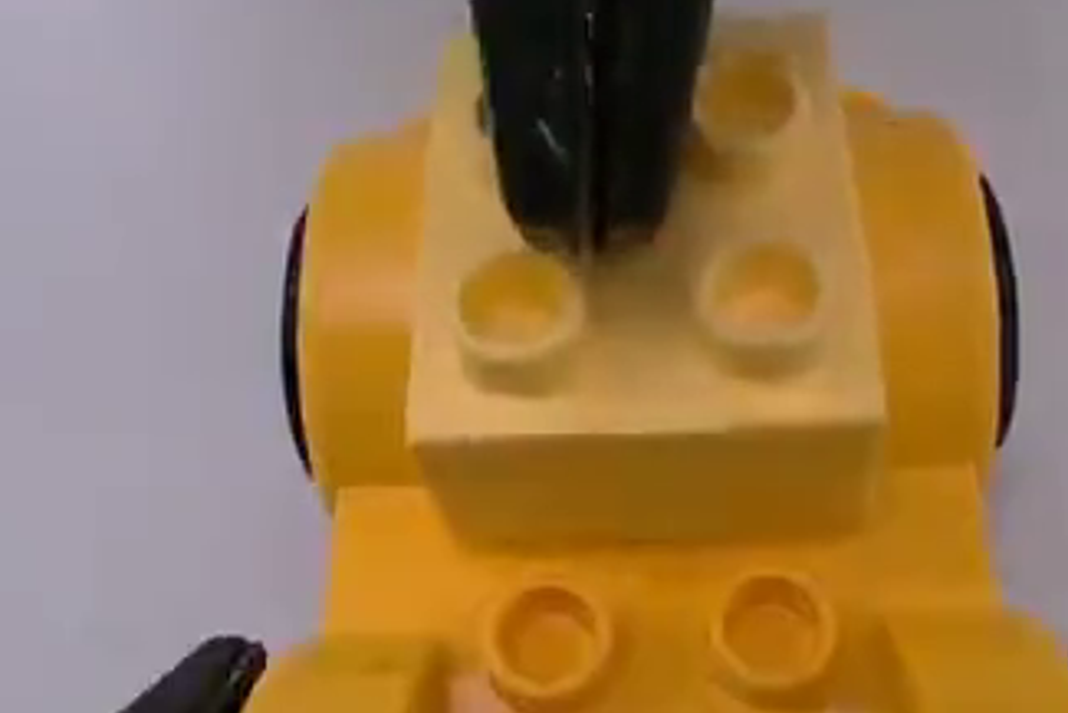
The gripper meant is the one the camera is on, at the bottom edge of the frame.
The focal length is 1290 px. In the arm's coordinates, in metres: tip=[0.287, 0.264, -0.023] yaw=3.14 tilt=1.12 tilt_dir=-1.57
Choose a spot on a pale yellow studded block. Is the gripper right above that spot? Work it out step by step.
Pale yellow studded block: pixel (649, 438)
Spot straight below the gripper: (686, 710)
Gap right in the image ≈ -0.002 m
Gap up in the image ≈ 0.012 m
Image right, in the arm's axes = (cos(yaw), sin(yaw)) = (cos(3.14), sin(3.14)) = (-1.000, 0.002)
Image up, in the arm's axes = (-sin(yaw), cos(yaw)) = (-0.002, -1.000)
Move = gap right × image right + gap up × image up = -0.002 × (-1.000, 0.002) + 0.012 × (-0.002, -1.000) = (0.002, -0.012) m
New position = tip + move = (0.287, 0.264) + (0.002, -0.012) = (0.289, 0.252) m
Length of the move = √(0.002² + (-0.012)²) = 0.012 m
Lined up (within 0.02 m)? 0.012 < 0.02, so yes
